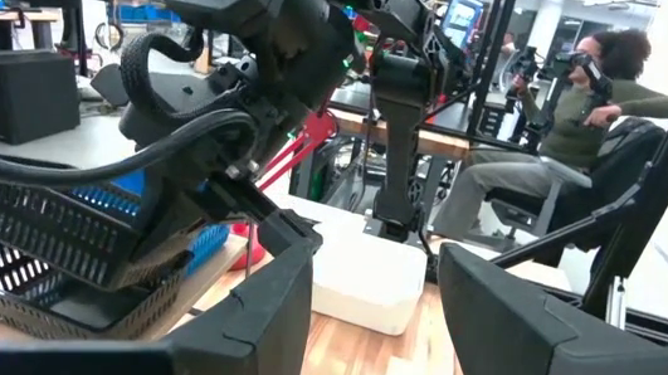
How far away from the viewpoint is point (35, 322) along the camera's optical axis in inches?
12.92

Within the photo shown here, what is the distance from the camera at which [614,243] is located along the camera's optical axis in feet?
2.036

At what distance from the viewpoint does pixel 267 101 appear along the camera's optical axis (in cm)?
27.0

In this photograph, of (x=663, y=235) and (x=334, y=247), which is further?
(x=663, y=235)

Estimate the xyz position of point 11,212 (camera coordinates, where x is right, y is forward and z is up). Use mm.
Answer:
(-233, 299, -18)

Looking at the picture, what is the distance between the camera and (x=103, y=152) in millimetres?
2997

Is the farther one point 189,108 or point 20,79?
point 20,79

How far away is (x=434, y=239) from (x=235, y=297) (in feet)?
2.650

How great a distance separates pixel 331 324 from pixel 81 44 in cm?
416.9

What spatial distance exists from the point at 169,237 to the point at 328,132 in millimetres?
394

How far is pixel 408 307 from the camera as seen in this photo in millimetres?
574

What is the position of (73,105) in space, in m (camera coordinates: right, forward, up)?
(-2.030, 3.217, 0.643)

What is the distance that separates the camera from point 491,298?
0.074 metres

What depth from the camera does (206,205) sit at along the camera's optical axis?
0.915 feet

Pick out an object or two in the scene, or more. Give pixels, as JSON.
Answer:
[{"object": "seated person", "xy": [581, 101]}]

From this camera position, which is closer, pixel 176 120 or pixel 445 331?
pixel 176 120

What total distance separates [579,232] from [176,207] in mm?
612

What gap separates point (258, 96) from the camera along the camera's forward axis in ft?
0.883
